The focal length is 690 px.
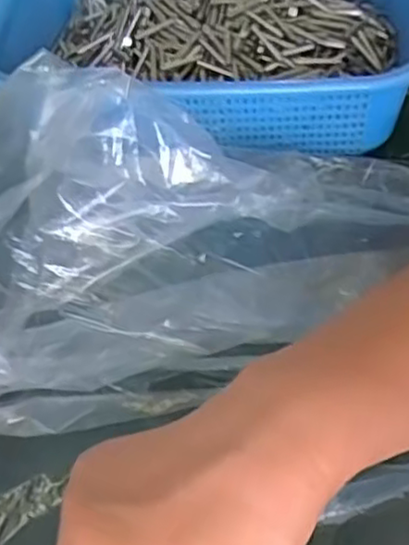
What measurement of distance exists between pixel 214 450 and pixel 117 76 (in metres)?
0.196

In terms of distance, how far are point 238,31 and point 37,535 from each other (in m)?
0.327

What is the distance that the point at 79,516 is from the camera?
236 mm

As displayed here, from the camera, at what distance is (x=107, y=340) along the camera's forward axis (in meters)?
0.342

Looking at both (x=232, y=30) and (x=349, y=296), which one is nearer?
(x=349, y=296)

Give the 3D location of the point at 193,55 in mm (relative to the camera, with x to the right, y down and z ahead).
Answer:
(-7, -135, 441)

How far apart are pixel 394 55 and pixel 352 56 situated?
0.103ft

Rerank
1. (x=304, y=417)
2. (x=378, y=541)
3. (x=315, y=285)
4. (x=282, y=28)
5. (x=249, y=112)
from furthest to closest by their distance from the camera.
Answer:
(x=282, y=28)
(x=249, y=112)
(x=315, y=285)
(x=378, y=541)
(x=304, y=417)

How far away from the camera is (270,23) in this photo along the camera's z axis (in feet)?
1.498

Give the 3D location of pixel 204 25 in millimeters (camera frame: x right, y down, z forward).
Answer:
(0, -161, 460)

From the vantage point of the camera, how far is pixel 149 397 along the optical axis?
1.107 ft

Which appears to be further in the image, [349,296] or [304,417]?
[349,296]

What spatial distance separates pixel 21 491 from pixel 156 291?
0.118 meters

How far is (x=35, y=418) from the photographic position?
0.328 metres

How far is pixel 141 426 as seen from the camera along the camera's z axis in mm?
339

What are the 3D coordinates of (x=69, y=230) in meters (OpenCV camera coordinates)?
(-0.072, -0.022, 0.364)

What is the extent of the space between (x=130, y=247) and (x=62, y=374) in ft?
0.250

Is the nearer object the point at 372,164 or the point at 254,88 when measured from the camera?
the point at 254,88

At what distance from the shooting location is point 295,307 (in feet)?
1.167

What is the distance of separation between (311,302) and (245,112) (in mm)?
124

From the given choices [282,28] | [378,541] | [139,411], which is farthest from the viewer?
[282,28]

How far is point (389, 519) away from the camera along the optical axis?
299 mm

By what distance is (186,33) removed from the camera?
1.506 ft
